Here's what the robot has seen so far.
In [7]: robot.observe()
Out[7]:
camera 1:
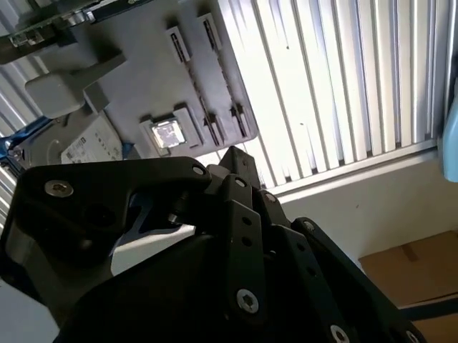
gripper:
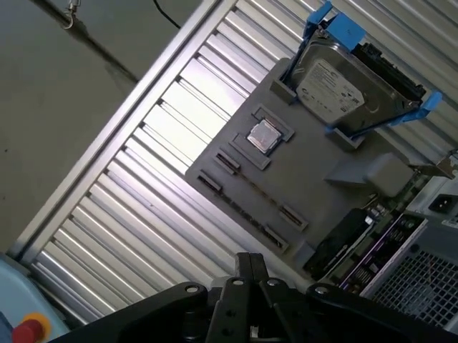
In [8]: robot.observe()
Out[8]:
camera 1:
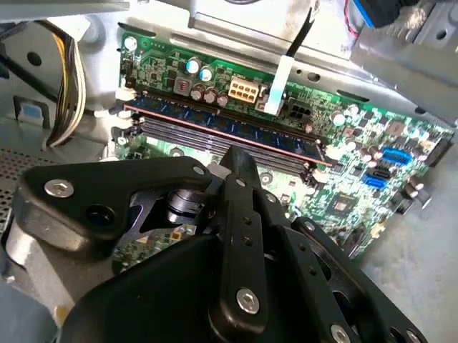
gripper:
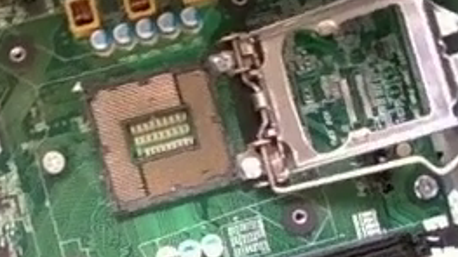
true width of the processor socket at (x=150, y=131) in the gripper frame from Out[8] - 39 millimetres
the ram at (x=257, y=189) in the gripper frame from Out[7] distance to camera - 366 millimetres
